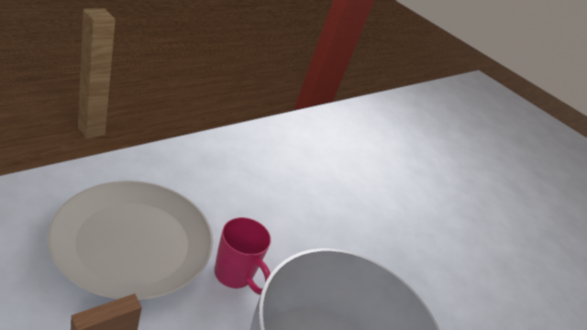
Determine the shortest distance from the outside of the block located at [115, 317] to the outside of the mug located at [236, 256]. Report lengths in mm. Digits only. 130
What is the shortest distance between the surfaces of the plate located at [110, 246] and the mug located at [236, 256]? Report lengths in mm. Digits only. 8
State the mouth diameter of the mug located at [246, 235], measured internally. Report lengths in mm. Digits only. 69
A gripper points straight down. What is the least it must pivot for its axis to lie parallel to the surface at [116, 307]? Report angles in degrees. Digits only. 90
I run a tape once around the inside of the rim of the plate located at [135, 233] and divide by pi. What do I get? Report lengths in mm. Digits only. 223
